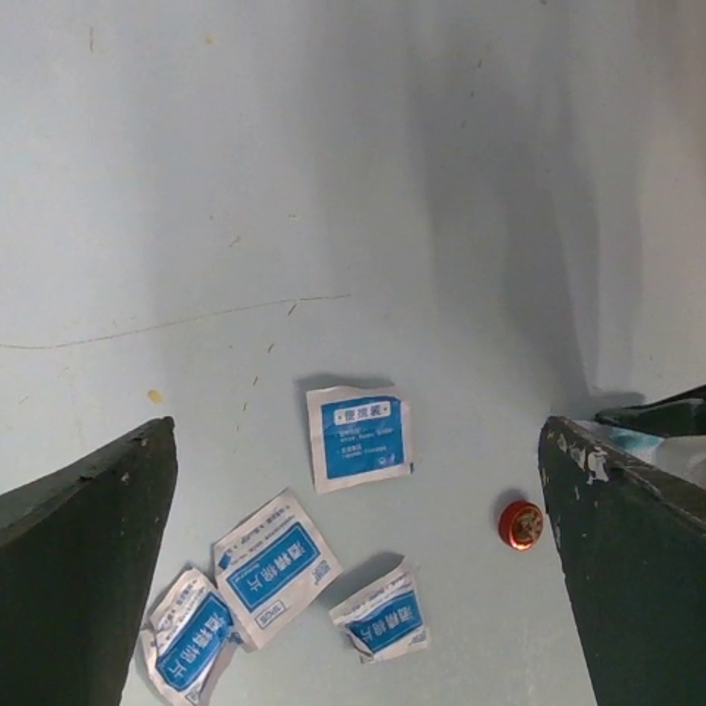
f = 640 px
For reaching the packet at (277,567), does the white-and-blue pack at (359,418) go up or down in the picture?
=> Down
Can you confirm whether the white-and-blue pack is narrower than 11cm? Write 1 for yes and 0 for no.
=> 1
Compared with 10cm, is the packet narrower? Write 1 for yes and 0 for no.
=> 1
